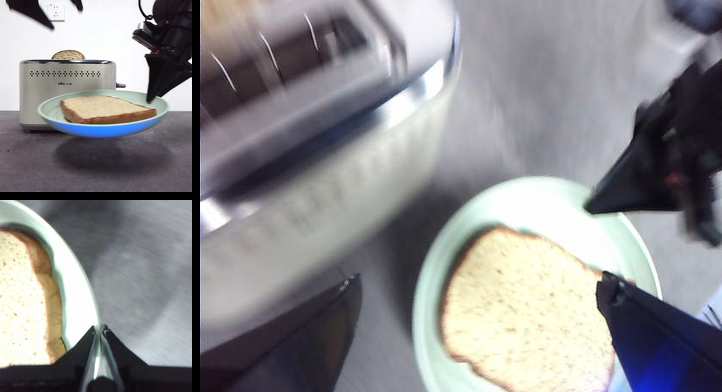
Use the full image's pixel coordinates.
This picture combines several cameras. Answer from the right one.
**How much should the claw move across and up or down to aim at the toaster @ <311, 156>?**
Shift 8.7 centimetres to the left and 2.6 centimetres up.

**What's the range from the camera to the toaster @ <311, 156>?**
20.1 centimetres from the camera.

